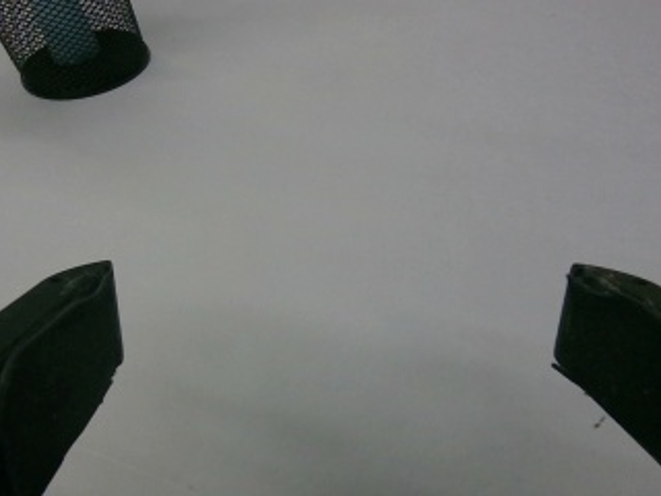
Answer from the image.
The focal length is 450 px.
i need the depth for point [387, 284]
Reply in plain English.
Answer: Roughly 170 mm.
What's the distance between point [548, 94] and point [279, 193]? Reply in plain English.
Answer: I get 164 mm.
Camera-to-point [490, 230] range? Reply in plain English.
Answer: Close to 188 mm.
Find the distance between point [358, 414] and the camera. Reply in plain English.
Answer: Roughly 138 mm from the viewpoint.
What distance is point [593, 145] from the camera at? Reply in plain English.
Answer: Point [593, 145] sits about 225 mm away.
